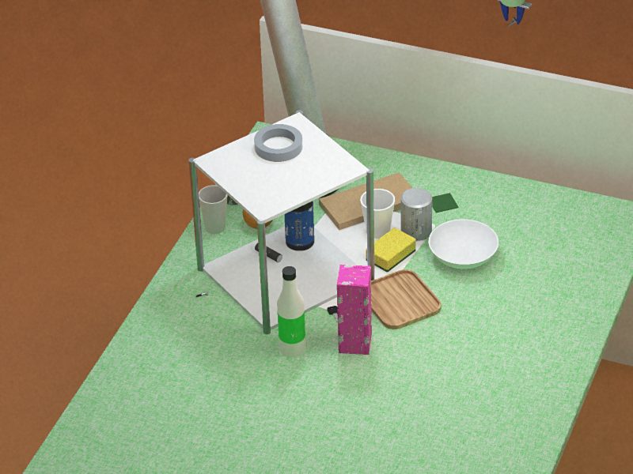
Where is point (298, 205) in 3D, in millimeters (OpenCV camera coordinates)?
(-39, -69, 4707)

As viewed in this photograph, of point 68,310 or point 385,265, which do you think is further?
point 68,310

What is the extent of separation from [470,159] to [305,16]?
1655 mm

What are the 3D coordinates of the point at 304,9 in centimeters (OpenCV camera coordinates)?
(-4.0, -73.6, 694.1)

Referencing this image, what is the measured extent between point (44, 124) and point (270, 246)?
64.21 inches

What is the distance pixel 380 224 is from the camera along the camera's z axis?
507.8cm

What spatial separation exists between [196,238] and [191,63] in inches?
72.53

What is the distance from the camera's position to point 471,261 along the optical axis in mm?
5035

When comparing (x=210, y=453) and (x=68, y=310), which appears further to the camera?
(x=68, y=310)

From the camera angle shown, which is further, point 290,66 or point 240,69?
point 240,69

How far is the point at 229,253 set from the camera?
5.07 meters

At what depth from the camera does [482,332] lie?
15.912 feet

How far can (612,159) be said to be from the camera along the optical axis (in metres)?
5.23

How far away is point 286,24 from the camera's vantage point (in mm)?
4902

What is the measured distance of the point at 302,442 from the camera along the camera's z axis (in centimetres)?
460.0

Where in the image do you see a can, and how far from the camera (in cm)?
[416, 213], 504.1 cm

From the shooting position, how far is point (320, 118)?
5.13 meters

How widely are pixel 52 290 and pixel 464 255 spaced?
1386 mm
